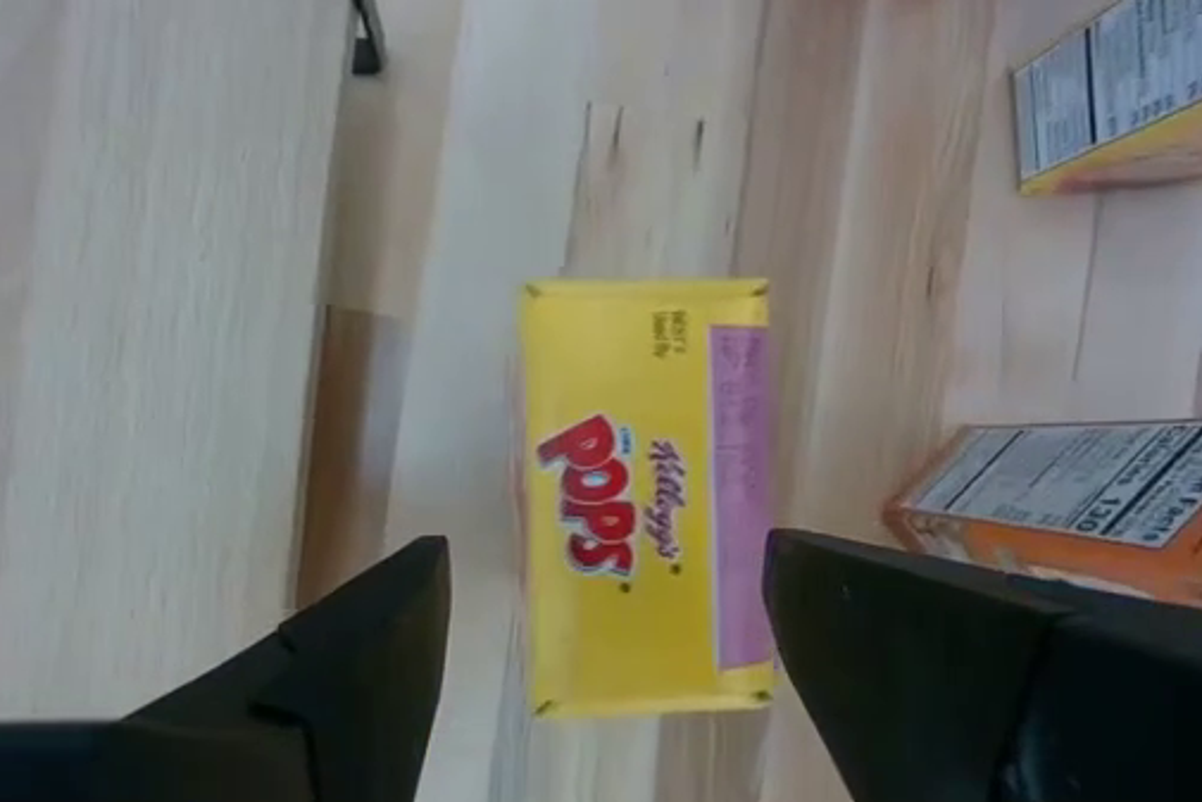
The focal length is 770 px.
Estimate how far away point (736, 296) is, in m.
0.12
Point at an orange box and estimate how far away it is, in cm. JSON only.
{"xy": [1127, 508], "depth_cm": 16.4}
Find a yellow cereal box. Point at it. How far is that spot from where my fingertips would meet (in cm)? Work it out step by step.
Where the fingertips would meet: pixel (604, 571), depth ≈ 11.0 cm
Yellow cereal box: pixel (646, 360), depth ≈ 12.1 cm
Forward = object depth - fingertip depth = 12.1 - 11.0 = 1.1 cm
Right of the fingertips ≈ 0.8 cm
Down from the fingertips ≈ -3.1 cm
Total distance = √(forward² + right² + down²) = √(1.1² + 0.8² + (-3.1)²) = 3.4 cm
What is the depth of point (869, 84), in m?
0.25
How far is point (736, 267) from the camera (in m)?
0.25
